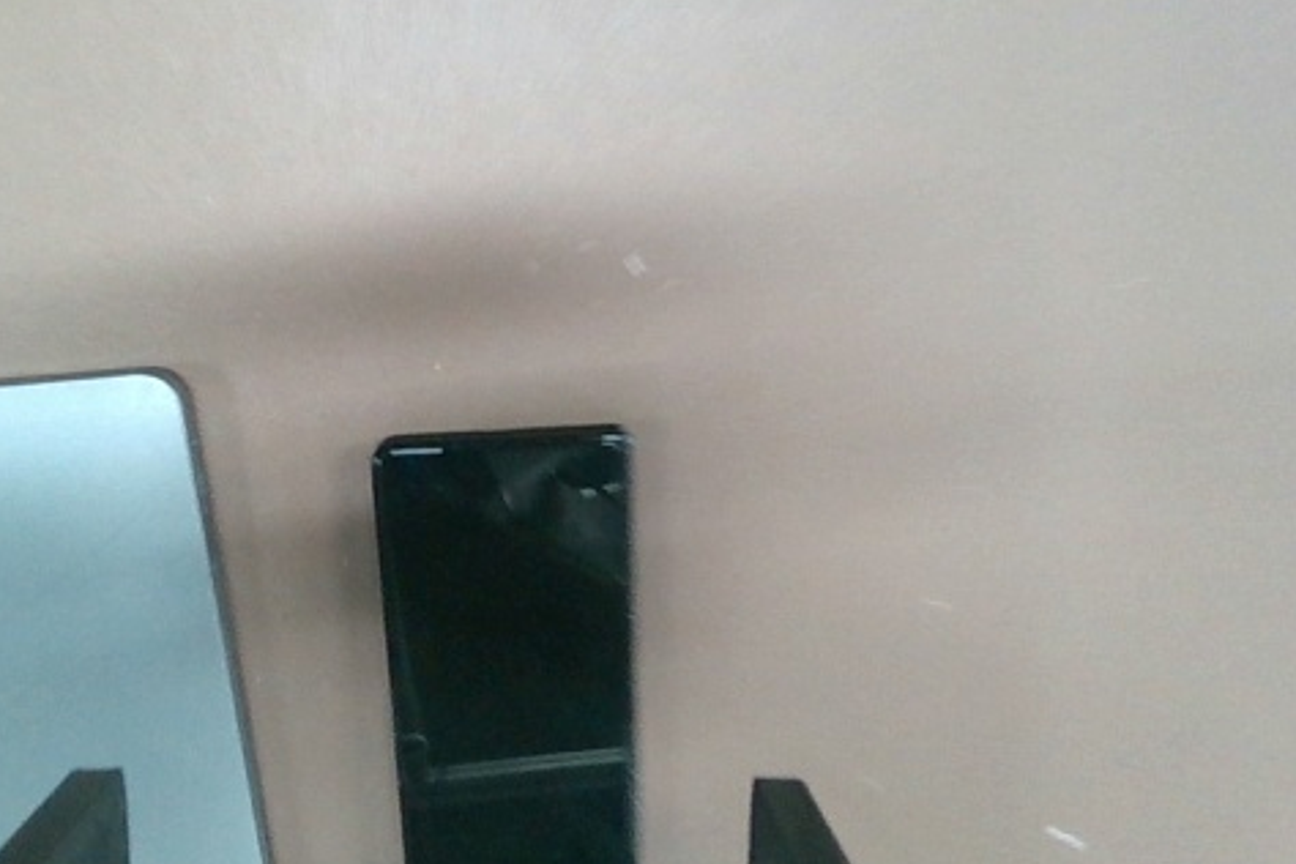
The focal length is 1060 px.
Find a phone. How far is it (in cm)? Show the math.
Location: (498, 523)
Edge pixels: (392, 680), (630, 670)
Span in pixels = √((630 - 392)² + (680 - 670)²) = 238 px
Physical span ≈ 6.9 cm
Distance from the camera = focal length · physical span / span in pixels = 1060 · 6.9 / 238 = 30.7 cm
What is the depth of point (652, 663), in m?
0.31
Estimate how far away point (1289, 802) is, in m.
0.33
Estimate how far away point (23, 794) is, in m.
0.31
